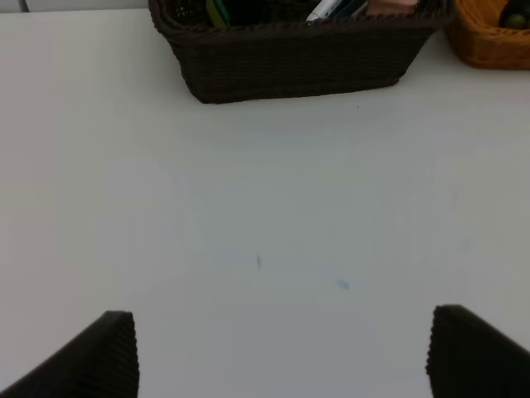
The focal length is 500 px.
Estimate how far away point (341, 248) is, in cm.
44.1
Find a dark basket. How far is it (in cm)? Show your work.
Location: (287, 57)
Edge pixels: (173, 51), (417, 51)
Span in pixels = 417 − 173 = 244 px
Real span ≈ 25.1 cm
Depth = focal length × real span ÷ span in pixels = 500 × 25.1 ÷ 244 = 51.4 cm
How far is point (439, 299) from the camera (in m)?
0.42
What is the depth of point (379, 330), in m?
0.40
